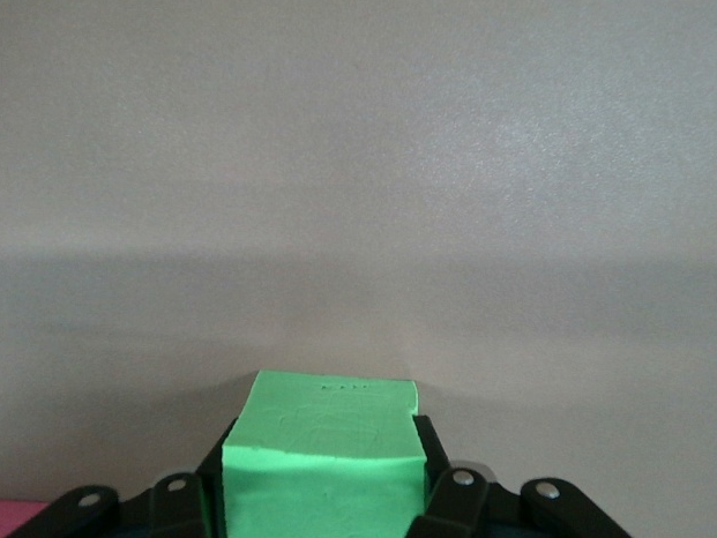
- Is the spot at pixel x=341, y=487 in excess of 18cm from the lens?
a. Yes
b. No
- b.
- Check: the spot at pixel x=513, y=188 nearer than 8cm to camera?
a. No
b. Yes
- a.
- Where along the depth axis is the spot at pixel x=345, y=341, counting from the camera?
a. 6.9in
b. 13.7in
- a.
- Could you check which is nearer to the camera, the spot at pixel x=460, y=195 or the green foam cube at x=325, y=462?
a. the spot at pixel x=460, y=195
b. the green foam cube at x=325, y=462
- b.
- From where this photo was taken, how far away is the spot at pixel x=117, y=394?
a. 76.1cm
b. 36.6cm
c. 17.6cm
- c.
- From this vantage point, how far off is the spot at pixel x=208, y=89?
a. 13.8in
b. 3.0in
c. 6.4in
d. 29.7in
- c.
